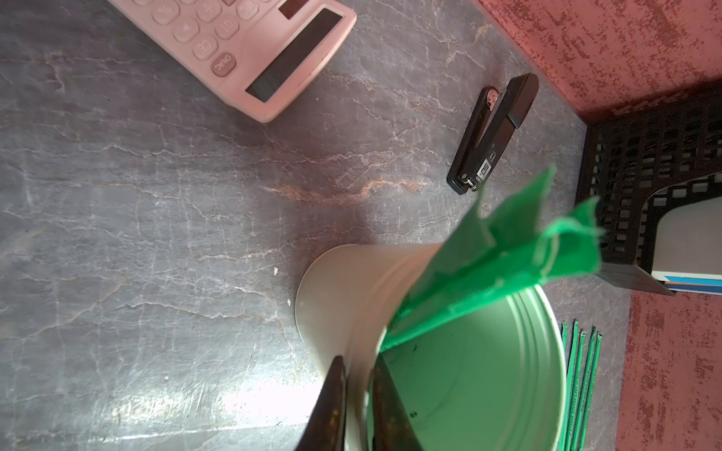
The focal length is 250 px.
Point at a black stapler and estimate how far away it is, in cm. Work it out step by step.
Pixel: (497, 115)
Edge pixels: (470, 118), (508, 141)
Apparent span = √((508 − 470)² + (141 − 118)²) = 44 px
Real span ≈ 5.7 cm
Depth = focal length × real span / apparent span = 250 × 5.7 / 44 = 32.4 cm
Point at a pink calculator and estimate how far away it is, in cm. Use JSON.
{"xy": [254, 47], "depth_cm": 18.2}
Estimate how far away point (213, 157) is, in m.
0.194
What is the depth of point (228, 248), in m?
0.200
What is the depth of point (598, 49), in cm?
38.9
